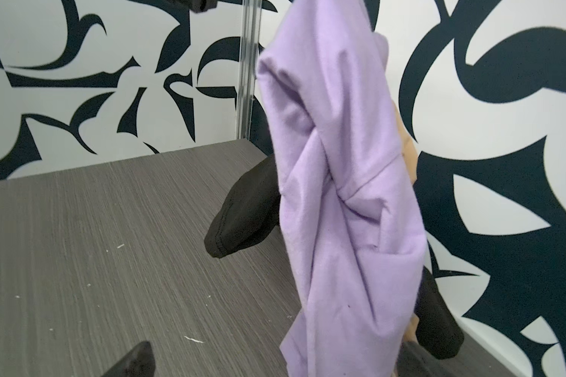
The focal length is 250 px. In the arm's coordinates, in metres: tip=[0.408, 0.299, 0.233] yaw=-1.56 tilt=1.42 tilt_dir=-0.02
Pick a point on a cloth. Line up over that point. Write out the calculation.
Cloth: at (351, 223)
Spot straight below the gripper: below the picture
Gap right in the picture: about 0.044 m
Gap up in the picture: about 0.070 m
Picture right, in the arm's axes = (cos(yaw), sin(yaw)) = (cos(-1.56), sin(-1.56)) = (0.011, -1.000)
Picture up, in the arm's axes = (-sin(yaw), cos(yaw)) = (1.000, 0.011)
Move = gap right * picture right + gap up * picture up = 0.044 * (0.011, -1.000) + 0.070 * (1.000, 0.011) = (0.070, -0.043) m
New position = tip + move = (0.408, 0.299) + (0.070, -0.043) = (0.478, 0.256) m
Distance to move = sqrt(0.070^2 + (-0.043)^2) = 0.082 m
Already lined up (within 0.02 m)? 0.082 >= 0.02, so no
